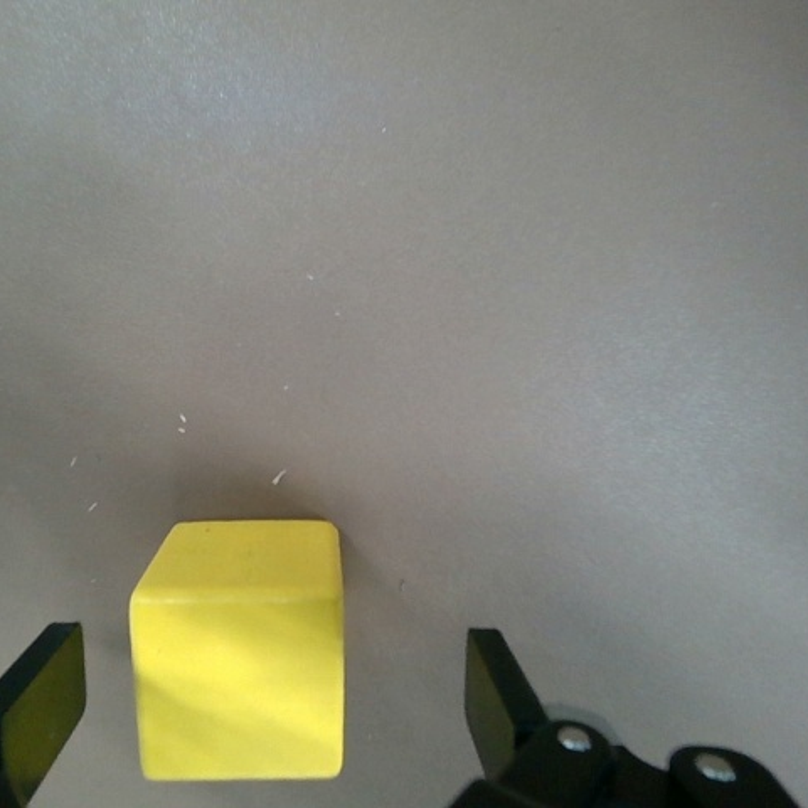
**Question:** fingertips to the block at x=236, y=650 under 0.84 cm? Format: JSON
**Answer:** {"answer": false}

